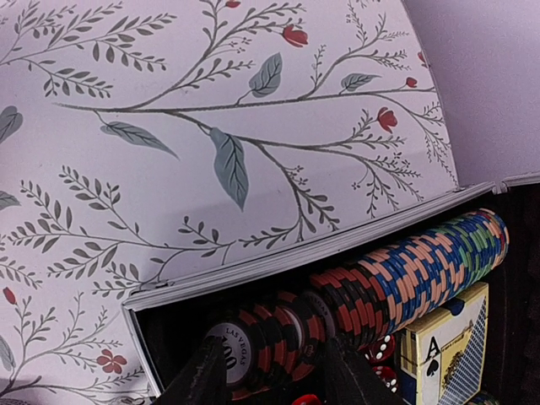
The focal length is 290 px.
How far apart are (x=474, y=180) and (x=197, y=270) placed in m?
0.24

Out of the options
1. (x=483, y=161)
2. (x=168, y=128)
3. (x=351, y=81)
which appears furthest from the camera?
(x=483, y=161)

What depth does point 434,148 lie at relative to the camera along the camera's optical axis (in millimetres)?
169

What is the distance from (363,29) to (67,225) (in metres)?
0.21

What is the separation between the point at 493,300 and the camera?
135mm

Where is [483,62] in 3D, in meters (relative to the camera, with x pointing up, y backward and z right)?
(0.118, -0.179, 0.182)

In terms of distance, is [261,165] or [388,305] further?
[261,165]

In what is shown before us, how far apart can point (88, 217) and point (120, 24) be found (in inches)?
4.16

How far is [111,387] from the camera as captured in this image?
4.24 inches

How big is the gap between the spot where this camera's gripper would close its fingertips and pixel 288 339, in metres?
0.009

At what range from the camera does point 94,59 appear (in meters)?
0.12

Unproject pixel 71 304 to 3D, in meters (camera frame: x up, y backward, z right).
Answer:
(-0.049, -0.108, -0.095)

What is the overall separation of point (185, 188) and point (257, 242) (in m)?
0.04

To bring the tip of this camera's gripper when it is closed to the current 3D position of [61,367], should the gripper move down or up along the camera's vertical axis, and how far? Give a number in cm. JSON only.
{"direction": "down", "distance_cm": 3.2}

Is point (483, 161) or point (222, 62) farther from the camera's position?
point (483, 161)

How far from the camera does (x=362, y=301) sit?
9.9cm

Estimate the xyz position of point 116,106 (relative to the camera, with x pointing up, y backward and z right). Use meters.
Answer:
(0.046, -0.121, -0.076)

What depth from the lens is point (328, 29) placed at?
15.7cm

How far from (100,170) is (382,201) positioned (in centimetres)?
14.7

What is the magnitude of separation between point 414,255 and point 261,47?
13.1 centimetres

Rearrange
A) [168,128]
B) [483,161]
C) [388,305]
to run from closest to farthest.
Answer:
[388,305] < [168,128] < [483,161]

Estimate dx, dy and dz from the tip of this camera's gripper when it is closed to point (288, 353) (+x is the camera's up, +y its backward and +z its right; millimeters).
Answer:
(-5, -4, 5)

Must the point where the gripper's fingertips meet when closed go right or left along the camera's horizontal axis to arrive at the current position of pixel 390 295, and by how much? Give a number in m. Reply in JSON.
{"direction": "right", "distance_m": 0.045}

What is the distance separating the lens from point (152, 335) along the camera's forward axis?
0.09m

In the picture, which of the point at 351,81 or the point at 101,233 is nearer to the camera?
the point at 101,233

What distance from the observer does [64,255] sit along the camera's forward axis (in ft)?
0.36

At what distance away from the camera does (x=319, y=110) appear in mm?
148
